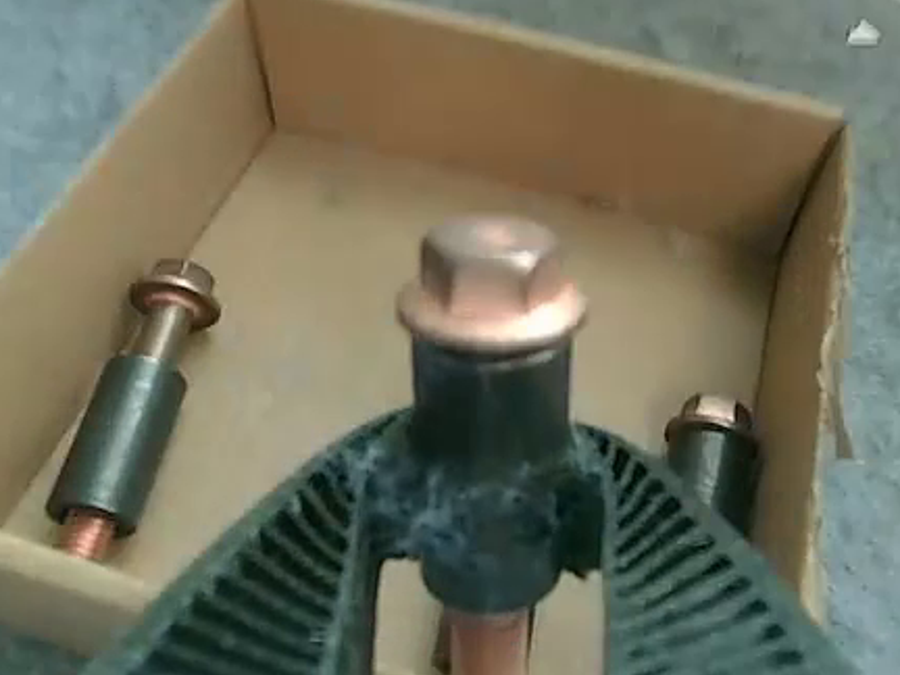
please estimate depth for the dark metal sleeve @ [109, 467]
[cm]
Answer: Roughly 18.9 cm from the viewpoint.
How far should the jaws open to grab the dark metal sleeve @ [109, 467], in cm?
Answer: I'd put it at 1.8 cm.
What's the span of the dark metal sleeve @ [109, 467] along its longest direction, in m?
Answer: I make the dark metal sleeve @ [109, 467] about 0.033 m.
